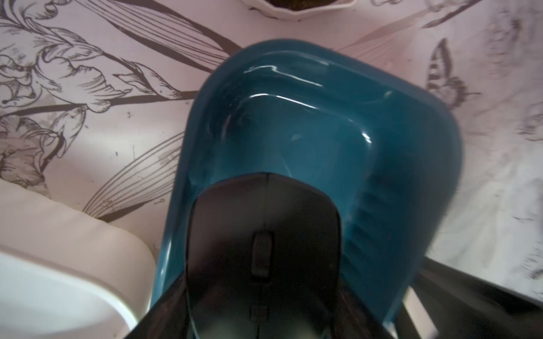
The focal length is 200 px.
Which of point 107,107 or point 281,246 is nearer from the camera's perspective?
point 281,246

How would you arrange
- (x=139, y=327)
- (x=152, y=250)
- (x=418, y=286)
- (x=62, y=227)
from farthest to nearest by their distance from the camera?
(x=152, y=250)
(x=418, y=286)
(x=62, y=227)
(x=139, y=327)

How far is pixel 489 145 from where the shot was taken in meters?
0.213

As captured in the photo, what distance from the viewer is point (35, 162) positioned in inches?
5.42

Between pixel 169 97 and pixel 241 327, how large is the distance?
0.469 feet

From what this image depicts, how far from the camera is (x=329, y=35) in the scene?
0.155 m

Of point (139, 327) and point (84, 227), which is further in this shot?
point (84, 227)

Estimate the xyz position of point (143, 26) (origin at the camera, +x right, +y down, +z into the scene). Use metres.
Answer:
(-0.088, -0.092, 0.130)

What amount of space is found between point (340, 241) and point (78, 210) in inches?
7.80

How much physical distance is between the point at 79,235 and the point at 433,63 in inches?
11.80

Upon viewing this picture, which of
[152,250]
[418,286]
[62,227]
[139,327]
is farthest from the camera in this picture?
[152,250]

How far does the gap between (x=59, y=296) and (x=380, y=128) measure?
12.14 inches

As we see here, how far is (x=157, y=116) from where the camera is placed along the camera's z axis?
146 millimetres

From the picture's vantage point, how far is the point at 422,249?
13.8cm

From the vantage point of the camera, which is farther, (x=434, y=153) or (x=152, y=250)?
(x=152, y=250)

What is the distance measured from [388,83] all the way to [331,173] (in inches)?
3.50

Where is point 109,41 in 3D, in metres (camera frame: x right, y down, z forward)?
(-0.111, -0.082, 0.129)

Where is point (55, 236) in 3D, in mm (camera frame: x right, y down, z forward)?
(-133, 38, 114)

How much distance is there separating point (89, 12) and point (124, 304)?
0.174 metres

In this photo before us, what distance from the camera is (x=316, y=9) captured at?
0.474 ft

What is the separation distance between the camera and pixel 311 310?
0.074m

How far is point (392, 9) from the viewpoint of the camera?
160 mm

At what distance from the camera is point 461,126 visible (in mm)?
201
